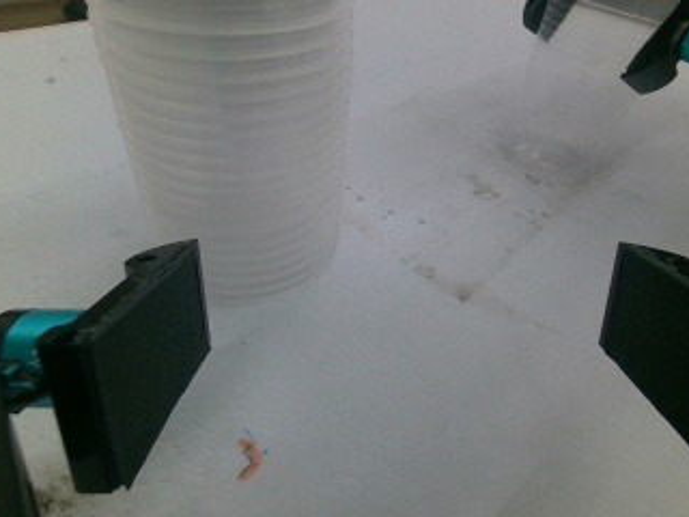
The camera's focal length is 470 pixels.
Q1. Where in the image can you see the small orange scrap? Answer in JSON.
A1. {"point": [250, 462]}

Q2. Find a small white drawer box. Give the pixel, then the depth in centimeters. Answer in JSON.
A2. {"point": null, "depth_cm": null}

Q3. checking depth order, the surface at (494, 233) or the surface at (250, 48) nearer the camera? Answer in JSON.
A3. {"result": "surface at (250, 48)"}

